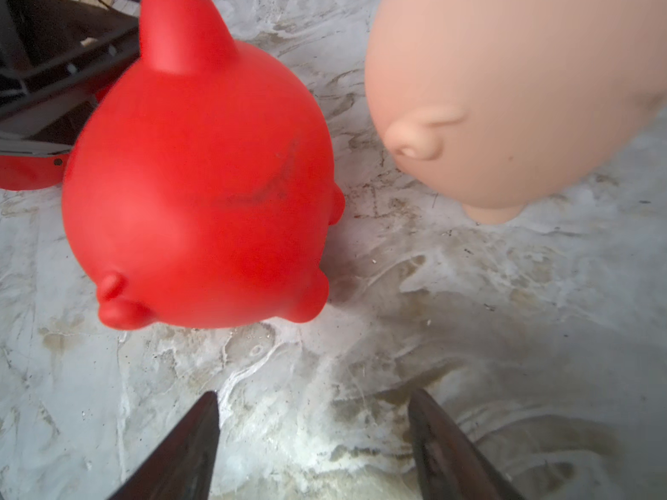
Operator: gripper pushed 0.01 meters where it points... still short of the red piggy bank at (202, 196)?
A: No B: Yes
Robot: B
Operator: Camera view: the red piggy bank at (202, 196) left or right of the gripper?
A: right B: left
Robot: B
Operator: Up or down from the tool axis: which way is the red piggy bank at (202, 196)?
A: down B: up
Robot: B
